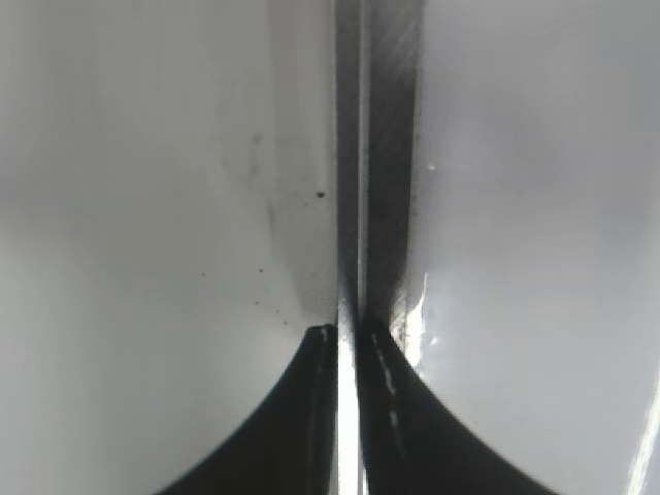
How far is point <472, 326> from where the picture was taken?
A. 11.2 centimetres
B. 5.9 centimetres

A. 11.2 centimetres

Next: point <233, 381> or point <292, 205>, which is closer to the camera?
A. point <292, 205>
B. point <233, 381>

A. point <292, 205>

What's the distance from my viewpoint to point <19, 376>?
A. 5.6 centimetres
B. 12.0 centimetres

B. 12.0 centimetres

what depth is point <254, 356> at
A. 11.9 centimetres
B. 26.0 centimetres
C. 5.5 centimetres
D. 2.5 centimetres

A. 11.9 centimetres

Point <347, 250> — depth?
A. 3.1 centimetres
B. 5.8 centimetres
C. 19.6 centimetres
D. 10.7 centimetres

D. 10.7 centimetres

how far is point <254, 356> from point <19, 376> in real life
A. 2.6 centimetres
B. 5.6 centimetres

B. 5.6 centimetres

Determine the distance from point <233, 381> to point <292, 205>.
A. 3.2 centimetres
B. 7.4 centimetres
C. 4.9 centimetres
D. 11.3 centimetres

C. 4.9 centimetres

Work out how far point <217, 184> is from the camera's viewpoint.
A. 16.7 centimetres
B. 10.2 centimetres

B. 10.2 centimetres

